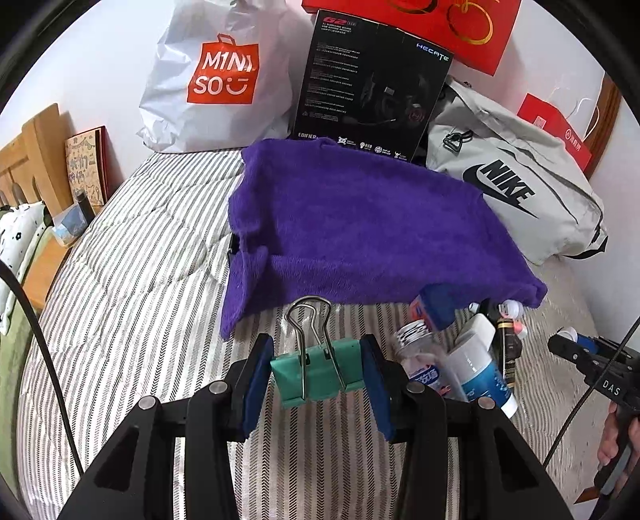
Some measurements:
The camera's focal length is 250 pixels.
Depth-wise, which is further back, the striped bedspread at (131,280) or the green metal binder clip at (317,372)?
The striped bedspread.
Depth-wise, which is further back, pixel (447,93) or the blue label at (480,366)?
Pixel (447,93).
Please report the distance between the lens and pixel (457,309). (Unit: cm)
Approximately 21.0 cm.
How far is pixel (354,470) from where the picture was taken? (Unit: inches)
Approximately 4.2 in.
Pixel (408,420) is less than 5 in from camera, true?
Yes.
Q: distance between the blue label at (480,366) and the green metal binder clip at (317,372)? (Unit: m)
Approximately 0.124 m.
